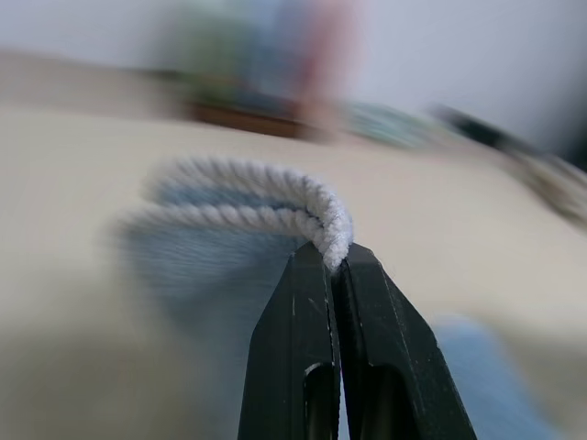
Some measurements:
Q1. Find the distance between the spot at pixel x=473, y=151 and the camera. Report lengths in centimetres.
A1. roughly 78.1 centimetres

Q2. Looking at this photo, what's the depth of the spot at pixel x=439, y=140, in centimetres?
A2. roughly 77.5 centimetres

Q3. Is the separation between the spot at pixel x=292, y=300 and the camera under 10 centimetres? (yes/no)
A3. yes

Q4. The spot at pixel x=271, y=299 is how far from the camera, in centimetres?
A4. roughly 7.0 centimetres

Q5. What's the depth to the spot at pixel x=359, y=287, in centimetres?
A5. roughly 7.1 centimetres

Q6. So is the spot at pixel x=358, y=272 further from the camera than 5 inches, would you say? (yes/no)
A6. no

